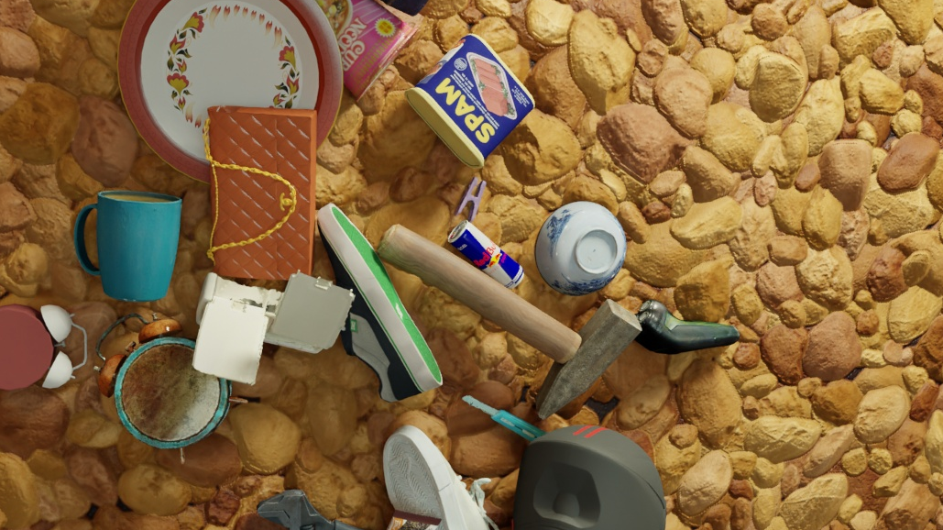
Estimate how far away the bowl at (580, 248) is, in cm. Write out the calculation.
Edge pixels: (579, 201), (579, 296)
Physical size: about 11.1 cm
Apparent size = 296 - 201 = 95 px
Focal length: about 840 px
Depth = focal length * physical size / apparent size = 840 * 11.1 / 95 = 98.1 cm
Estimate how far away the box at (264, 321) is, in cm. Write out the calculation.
Edge pixels: (196, 315), (348, 315)
Physical size: about 15.0 cm
Apparent size = 348 - 196 = 152 px
Depth = focal length * physical size / apparent size = 840 * 15.0 / 152 = 82.9 cm
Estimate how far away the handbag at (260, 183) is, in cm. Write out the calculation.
Edge pixels: (260, 107), (257, 279)
Physical size: about 17.7 cm
Apparent size = sqrt((260 - 257)^2 + (279 - 107)^2) = 172 px
Depth = focal length * physical size / apparent size = 840 * 17.7 / 172 = 86.4 cm
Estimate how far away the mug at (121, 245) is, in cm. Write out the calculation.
Edge pixels: (128, 190), (128, 301)
Physical size: about 11.4 cm
Apparent size = 301 - 190 = 111 px
Depth = focal length * physical size / apparent size = 840 * 11.4 / 111 = 86.3 cm
